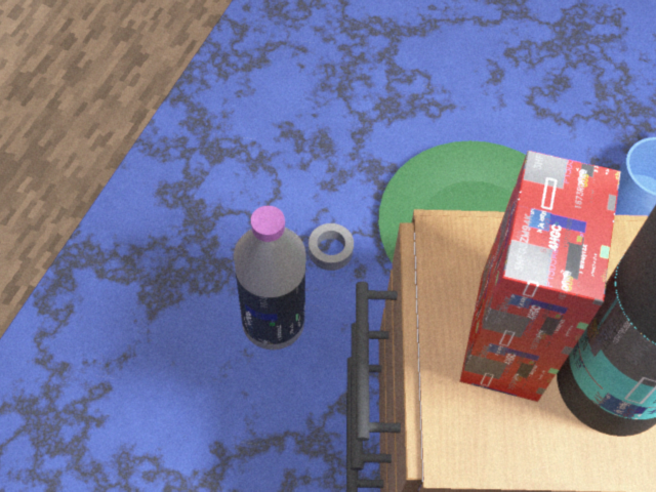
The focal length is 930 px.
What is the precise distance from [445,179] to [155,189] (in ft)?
1.12

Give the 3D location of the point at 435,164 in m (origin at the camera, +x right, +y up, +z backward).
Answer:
(0.128, 0.097, -1.109)

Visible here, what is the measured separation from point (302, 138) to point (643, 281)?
2.135 feet

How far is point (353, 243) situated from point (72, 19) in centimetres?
152.3

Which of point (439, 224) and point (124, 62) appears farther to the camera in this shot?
point (124, 62)

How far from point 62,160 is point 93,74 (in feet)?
0.83

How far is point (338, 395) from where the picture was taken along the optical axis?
3.209 ft

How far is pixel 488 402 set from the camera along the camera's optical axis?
2.322 ft

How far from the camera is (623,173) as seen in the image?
1049 mm

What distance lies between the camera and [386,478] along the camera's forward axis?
2.804 ft

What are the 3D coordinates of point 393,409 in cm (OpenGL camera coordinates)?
(5.7, -14.2, -80.8)

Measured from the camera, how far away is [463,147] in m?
1.12

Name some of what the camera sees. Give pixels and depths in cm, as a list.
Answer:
- bottle [271, 281]: 86.7 cm
- box [541, 276]: 56.2 cm

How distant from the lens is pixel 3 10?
2311mm

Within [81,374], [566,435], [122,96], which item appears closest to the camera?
[566,435]

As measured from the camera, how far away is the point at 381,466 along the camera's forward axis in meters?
0.91

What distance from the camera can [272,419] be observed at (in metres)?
0.96

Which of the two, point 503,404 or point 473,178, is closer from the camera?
point 503,404
